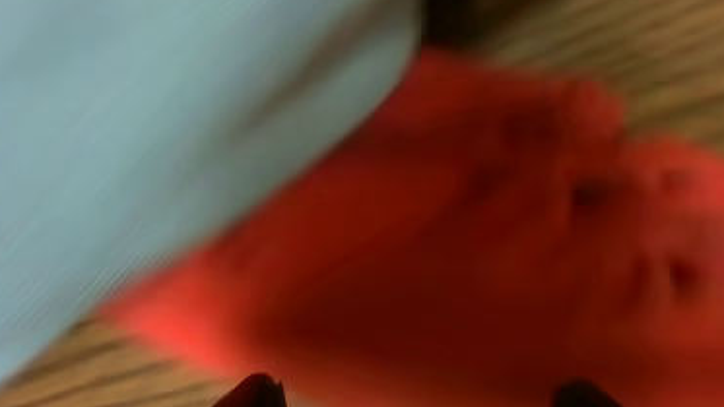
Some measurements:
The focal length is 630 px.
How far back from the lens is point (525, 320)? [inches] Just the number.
6.8

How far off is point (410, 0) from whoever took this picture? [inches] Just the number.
6.2

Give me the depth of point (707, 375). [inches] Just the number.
6.6

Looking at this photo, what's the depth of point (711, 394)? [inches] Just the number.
6.6

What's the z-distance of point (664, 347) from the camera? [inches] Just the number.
6.6

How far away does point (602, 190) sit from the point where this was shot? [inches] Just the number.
6.5

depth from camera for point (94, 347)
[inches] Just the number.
7.4

